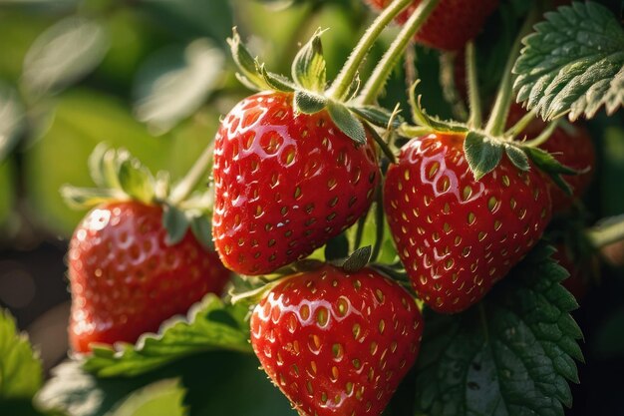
1. Length of the small strawberry @ column 290, row 165? (in centimeters)
approximately 4.4 cm
2. Estimate the distance that separates the small strawberry @ column 290, row 165 and the green calyx @ column 310, row 88. (in centimeters)
approximately 1.7 cm
3. If you measured the green calyx @ column 310, row 88 with a tape, what would you get along its longest side? (in centimeters)
approximately 3.4 cm
4. I'm curious how wide the small strawberry @ column 290, row 165 is. (in centimeters)
approximately 2.9 cm
5. closer to camera: the green leaf @ column 175, row 340 or the small strawberry @ column 290, row 165?
the small strawberry
6. what depth is the green calyx @ column 310, row 88 at
(in centimeters)
approximately 25.4 cm
